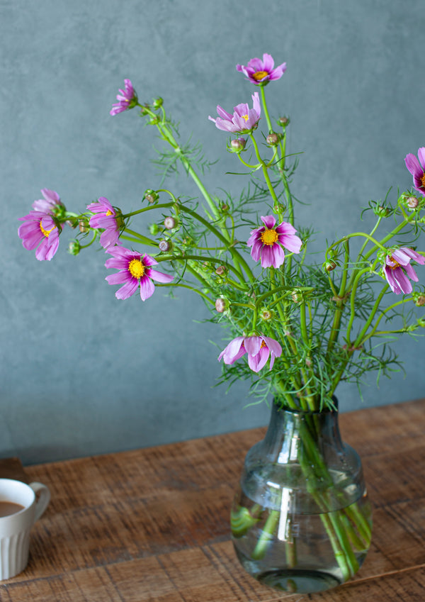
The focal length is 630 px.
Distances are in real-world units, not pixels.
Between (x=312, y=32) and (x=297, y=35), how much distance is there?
3 cm

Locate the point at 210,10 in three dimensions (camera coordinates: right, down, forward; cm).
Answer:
(0, -49, 107)

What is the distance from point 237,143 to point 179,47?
58 cm

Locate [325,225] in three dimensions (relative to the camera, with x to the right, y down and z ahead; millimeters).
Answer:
(226, -150, 1266)

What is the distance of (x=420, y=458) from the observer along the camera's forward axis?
1.16 meters

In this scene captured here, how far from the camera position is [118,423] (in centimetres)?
122

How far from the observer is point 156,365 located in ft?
3.98

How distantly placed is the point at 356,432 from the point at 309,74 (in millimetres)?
695

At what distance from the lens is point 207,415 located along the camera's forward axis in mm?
1290

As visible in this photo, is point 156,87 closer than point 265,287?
No

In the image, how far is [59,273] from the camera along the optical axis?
1093 millimetres

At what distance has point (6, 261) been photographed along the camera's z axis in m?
1.05

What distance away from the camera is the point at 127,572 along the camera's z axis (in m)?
0.87

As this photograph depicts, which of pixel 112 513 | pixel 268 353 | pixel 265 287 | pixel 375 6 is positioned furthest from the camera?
pixel 375 6

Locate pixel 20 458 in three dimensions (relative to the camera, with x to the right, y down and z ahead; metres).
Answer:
(-0.35, 0.29, 1.16)

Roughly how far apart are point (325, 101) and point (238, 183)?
0.23 metres

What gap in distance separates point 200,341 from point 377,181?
0.48 meters

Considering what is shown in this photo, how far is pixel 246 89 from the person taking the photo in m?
1.12

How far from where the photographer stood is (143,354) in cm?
120

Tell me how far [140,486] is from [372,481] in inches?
15.7

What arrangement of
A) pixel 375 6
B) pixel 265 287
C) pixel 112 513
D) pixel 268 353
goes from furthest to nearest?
pixel 375 6 > pixel 112 513 > pixel 265 287 > pixel 268 353

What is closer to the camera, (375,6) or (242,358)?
(242,358)
